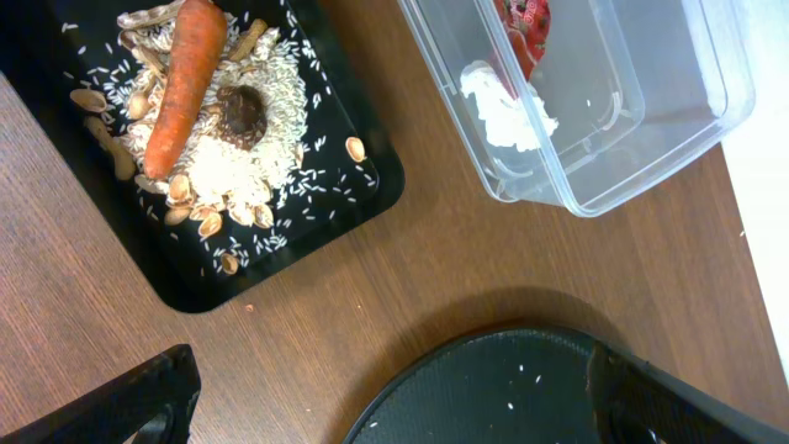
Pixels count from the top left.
Tell me whether the jaws would still fall short of the shallow black tray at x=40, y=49 once pushed 400 millimeters along their axis.

No.

Horizontal alignment with the shallow black tray requires moving which way, left or right?

I'm going with left.

Along the approach direction, how far is the carrot past the fingertips?

That'd be 217 millimeters.

With respect to the gripper, is the carrot located on the left or on the right?

That's left.

Tell me whether the shallow black tray is above or below the gripper axis in the wrist view, and how far.

Just 60 millimeters up.

